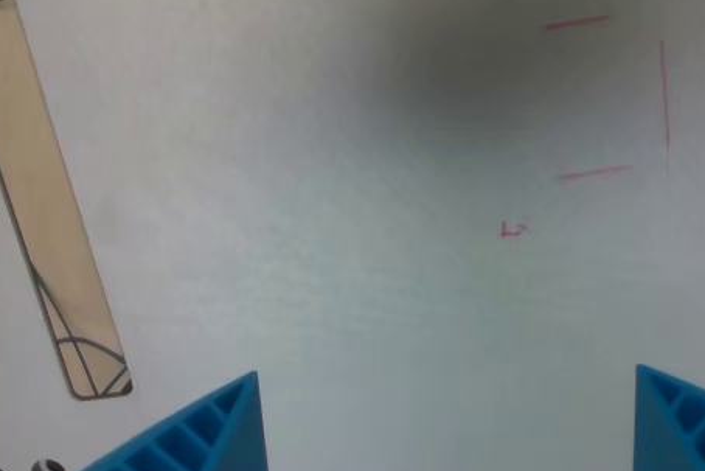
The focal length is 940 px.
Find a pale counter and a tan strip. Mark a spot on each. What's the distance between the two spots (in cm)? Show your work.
Pale counter: pixel (326, 252), depth ≈ 53.3 cm
Tan strip: pixel (31, 174), depth ≈ 51.4 cm
Difference in the image plane ≈ 16.2 cm
Depth difference = 53.3 − 51.4 = 1.9 cm
Total distance = √(difference in the image plane² + depth difference²) = √(16.2² + 1.9²) = 16.3 cm
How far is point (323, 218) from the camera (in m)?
0.524
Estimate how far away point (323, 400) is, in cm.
57.8
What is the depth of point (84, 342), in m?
0.561
